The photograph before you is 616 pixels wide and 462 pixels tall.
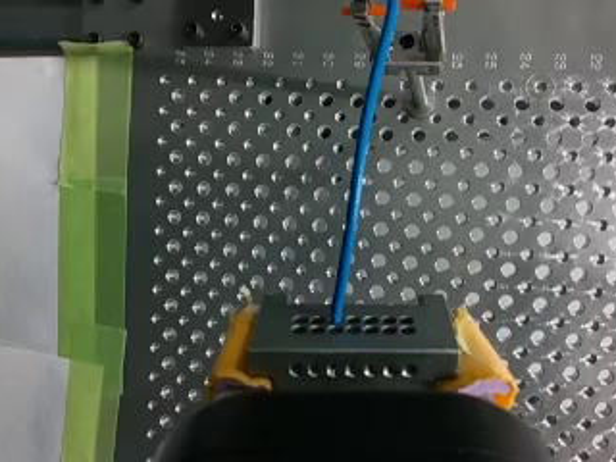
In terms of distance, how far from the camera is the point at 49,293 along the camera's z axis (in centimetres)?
42.2

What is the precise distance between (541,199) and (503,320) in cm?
7.8

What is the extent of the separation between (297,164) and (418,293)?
0.114 meters

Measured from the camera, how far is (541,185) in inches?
13.49

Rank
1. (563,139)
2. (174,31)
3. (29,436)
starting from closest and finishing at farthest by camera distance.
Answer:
(563,139), (174,31), (29,436)

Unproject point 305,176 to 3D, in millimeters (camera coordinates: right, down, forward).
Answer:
(-2, -35, 377)

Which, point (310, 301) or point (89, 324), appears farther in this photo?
point (89, 324)

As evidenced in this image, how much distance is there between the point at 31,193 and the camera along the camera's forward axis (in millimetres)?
423

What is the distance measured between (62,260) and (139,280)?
0.059 metres

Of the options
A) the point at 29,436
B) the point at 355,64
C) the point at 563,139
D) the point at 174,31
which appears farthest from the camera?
the point at 29,436

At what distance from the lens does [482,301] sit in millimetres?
352

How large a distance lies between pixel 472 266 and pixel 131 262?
22.9 cm

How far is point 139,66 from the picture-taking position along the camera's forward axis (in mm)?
401

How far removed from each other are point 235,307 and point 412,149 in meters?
0.156

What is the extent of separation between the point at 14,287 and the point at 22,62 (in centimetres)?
15.8

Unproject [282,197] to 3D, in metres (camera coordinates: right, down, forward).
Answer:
(-0.017, -0.022, 0.380)

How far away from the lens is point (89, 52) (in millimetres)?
409

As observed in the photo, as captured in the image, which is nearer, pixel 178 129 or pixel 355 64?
pixel 355 64

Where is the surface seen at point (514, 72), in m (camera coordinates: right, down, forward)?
(0.124, -0.095, 0.345)

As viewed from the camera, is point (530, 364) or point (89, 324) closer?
point (530, 364)

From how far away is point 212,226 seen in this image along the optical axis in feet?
1.286

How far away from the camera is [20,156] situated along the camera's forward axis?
42.5 centimetres

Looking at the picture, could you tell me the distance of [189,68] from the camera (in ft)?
1.288
